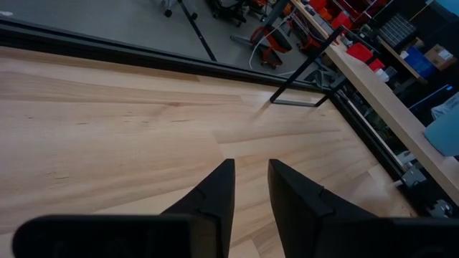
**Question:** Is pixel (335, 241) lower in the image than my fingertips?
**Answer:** yes

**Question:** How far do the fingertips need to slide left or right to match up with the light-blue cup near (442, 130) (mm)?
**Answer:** 313 millimetres right

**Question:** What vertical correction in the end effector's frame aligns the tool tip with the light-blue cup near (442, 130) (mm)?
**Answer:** 63 millimetres down

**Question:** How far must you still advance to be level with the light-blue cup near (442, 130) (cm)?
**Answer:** ~23.7 centimetres

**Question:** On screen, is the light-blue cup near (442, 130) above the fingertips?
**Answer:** yes

